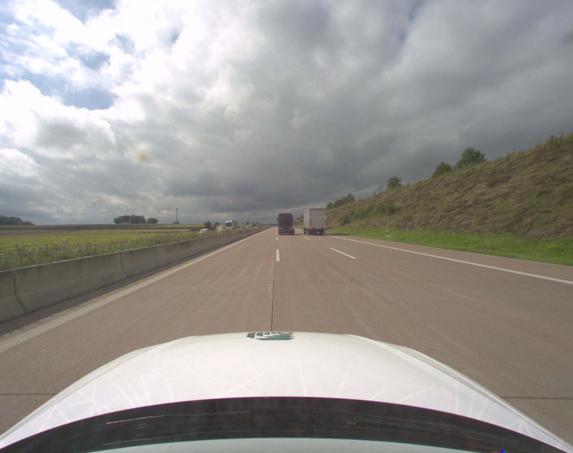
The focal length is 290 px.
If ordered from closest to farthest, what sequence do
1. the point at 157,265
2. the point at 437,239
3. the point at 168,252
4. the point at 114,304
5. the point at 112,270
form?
the point at 114,304
the point at 112,270
the point at 157,265
the point at 168,252
the point at 437,239

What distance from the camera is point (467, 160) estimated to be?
49458 mm

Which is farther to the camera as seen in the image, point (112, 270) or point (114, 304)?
point (112, 270)

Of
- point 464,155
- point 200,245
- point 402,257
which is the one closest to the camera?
point 402,257

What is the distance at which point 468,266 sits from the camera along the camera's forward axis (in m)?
10.5

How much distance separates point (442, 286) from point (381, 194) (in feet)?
233

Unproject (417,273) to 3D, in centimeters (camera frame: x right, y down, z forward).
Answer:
(392, 142, 900)

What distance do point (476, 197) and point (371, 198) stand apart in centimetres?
5266

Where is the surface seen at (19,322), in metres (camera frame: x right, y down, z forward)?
(-4.42, 1.56, 4.42)

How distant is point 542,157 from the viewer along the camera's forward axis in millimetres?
28126

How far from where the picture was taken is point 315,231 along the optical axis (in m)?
41.7

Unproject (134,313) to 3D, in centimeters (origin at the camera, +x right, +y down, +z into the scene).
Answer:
(-274, 154, 494)

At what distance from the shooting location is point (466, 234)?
23499mm

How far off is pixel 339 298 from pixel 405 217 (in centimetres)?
3660

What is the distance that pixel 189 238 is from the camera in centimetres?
1550

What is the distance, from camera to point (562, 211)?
18.4 meters

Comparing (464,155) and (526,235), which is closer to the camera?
(526,235)

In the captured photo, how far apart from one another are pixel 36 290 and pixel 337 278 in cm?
692

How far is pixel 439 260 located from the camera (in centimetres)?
1223

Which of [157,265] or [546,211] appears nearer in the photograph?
[157,265]

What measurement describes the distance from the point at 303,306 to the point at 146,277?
5.39m

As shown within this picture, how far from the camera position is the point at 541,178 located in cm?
2448

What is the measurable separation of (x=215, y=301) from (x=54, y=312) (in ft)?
9.45
